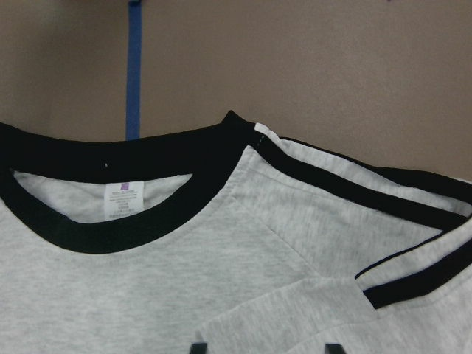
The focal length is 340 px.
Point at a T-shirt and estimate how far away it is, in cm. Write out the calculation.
Pixel: (138, 240)
Edges: (235, 115), (235, 307)
Size in the image = 307 - 115 = 192 px
Real size ≈ 11.8 cm
Distance from the camera = focal length · real size / size in the image = 340 · 11.8 / 192 = 20.9 cm
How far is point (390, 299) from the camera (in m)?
0.17
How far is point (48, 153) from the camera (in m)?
0.23
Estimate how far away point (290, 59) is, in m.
0.23
